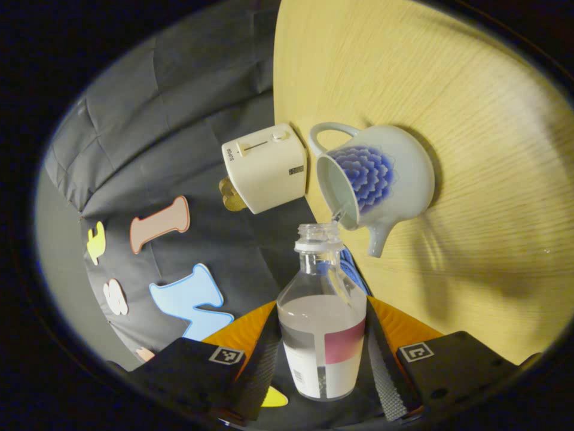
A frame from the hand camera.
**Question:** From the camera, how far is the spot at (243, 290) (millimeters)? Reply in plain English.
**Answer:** The camera is separated from the spot at (243, 290) by 509 millimetres.

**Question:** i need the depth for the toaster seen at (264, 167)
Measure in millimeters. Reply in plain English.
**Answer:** In camera coordinates, the toaster seen at (264, 167) has a depth of 342 millimetres.

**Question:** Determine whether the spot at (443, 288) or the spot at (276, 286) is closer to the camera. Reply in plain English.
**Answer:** Between the spot at (443, 288) and the spot at (276, 286), the lens is nearest to the spot at (443, 288).

